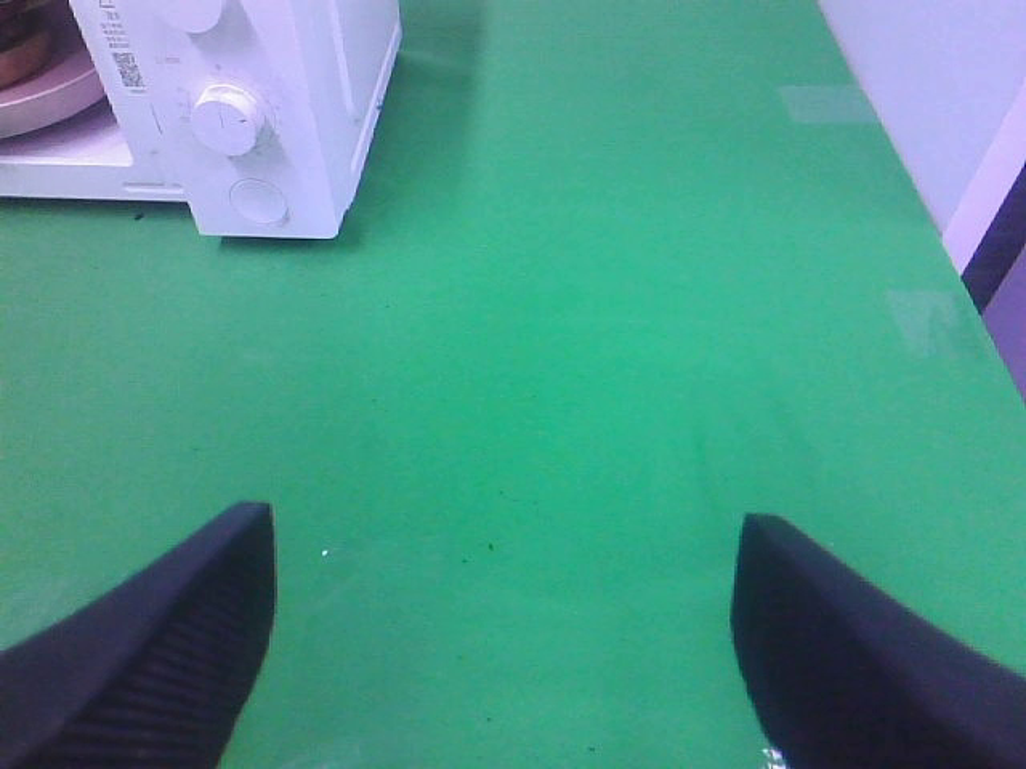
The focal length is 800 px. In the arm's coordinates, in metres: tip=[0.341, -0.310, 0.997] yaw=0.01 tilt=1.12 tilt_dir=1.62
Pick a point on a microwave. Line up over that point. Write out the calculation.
Microwave: at (297, 96)
Going straight down, the gripper lands: below the image
Gap right in the image ≈ -0.123 m
Gap up in the image ≈ 0.352 m
Image right, in the arm's axes = (cos(yaw), sin(yaw)) = (cos(0.01), sin(0.01)) = (1.000, 0.010)
Image up, in the arm's axes = (-sin(yaw), cos(yaw)) = (-0.010, 1.000)
Move = gap right × image right + gap up × image up = -0.123 × (1.000, 0.010) + 0.352 × (-0.010, 1.000) = (-0.127, 0.351) m
Goal = tip + move = (0.341, -0.310) + (-0.127, 0.351) = (0.214, 0.041) m
Length of the move = √((-0.127)² + 0.351²) = 0.373 m
Lined up before moving (within 0.02 m)? 0.373 ≥ 0.02, so no
